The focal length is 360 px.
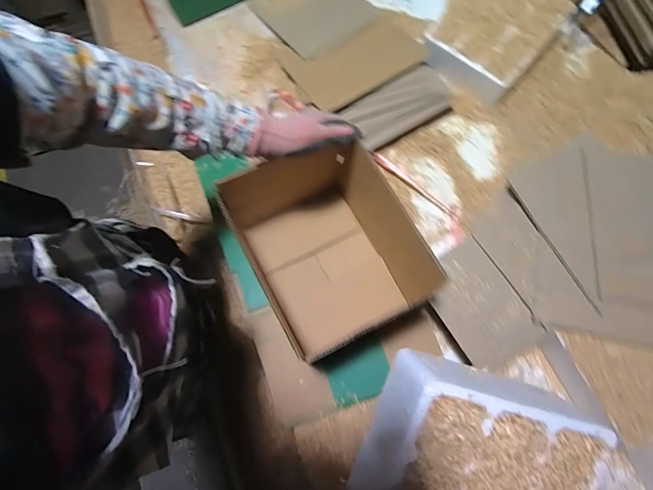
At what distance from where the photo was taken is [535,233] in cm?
55.5

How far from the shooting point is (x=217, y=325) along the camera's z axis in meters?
0.651

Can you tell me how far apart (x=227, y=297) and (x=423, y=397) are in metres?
0.488

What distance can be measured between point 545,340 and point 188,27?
0.897 meters

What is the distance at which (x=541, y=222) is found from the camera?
58.3 centimetres

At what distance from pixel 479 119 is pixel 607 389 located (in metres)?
0.492

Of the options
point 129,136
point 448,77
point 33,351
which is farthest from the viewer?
point 448,77

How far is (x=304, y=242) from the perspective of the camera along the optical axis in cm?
61.3

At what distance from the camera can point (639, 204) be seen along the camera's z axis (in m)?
0.529

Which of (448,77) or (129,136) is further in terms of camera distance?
(448,77)

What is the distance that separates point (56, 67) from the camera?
0.896ft

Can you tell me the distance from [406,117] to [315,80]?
0.674ft

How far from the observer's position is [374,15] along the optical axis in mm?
699

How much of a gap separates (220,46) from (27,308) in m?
0.722

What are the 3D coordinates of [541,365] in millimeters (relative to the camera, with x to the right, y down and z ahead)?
(341, 190, 570)

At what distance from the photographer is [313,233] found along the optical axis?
619 millimetres

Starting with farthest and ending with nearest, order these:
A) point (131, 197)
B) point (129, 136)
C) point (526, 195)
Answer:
point (131, 197) → point (526, 195) → point (129, 136)

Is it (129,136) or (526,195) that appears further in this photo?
(526,195)

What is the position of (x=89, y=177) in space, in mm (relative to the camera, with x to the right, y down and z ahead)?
(-957, -273, 1455)

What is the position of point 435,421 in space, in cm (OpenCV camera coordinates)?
(8.4, 13.7, 27.8)

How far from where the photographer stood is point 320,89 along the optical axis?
72.2 centimetres

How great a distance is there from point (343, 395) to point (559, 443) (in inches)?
12.66

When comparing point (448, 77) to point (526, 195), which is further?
point (448, 77)
